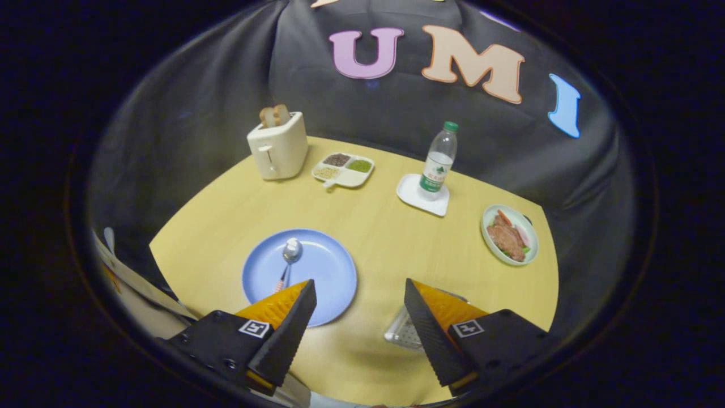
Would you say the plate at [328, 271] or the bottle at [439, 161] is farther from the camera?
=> bottle
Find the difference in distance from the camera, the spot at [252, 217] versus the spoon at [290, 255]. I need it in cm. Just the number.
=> 7.8
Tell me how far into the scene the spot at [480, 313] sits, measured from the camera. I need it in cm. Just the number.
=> 7.7
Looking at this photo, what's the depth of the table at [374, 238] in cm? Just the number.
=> 38.6
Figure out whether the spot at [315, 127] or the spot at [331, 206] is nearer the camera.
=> spot at [331, 206]
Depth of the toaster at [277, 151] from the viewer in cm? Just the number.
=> 42.4
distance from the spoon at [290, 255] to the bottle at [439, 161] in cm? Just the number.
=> 38.7
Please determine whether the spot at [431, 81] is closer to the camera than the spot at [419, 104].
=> yep
